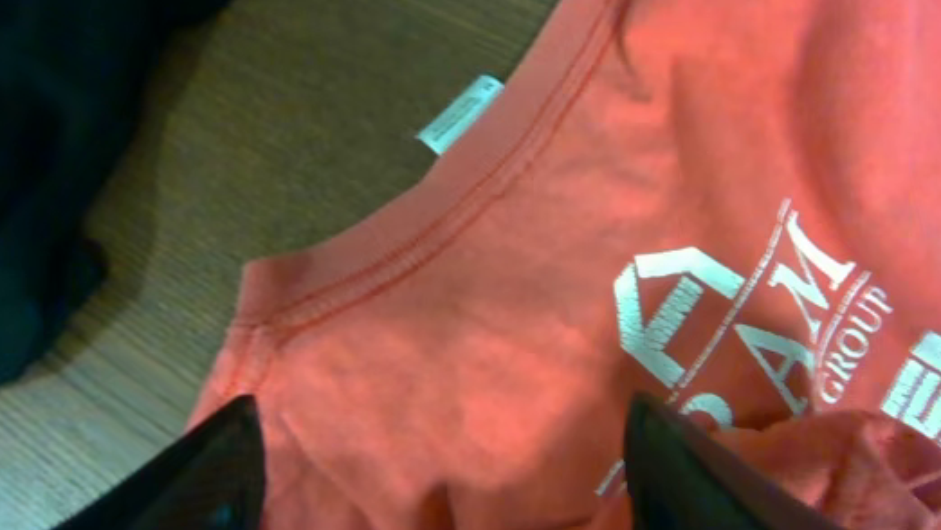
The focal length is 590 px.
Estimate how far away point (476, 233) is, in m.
0.177
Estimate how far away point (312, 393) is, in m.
0.167
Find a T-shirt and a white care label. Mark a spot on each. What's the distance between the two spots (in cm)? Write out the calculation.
T-shirt: pixel (709, 231), depth ~ 17.0 cm
White care label: pixel (456, 118), depth ~ 19.7 cm
Gap across the image ~ 8.2 cm
Depth gap = 19.7 - 17.0 = 2.7 cm
Distance = sqrt(gap across the image**2 + depth gap**2) = sqrt(8.2**2 + 2.7**2) = 8.6 cm
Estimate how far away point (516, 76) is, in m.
0.191
